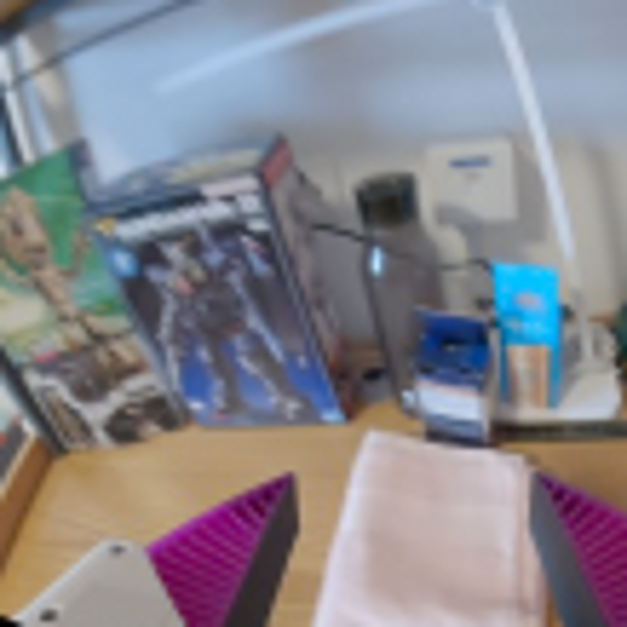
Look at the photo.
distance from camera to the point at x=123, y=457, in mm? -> It's 606 mm away.
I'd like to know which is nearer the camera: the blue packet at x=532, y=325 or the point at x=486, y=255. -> The blue packet at x=532, y=325 is the nearer one.
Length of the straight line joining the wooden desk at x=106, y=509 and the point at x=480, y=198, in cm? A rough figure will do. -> 56 cm
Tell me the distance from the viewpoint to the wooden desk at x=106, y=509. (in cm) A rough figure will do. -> Roughly 54 cm from the viewpoint.
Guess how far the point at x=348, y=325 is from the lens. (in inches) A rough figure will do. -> The camera is 27 in from the point at x=348, y=325.
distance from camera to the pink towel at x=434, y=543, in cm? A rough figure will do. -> Its depth is about 36 cm.
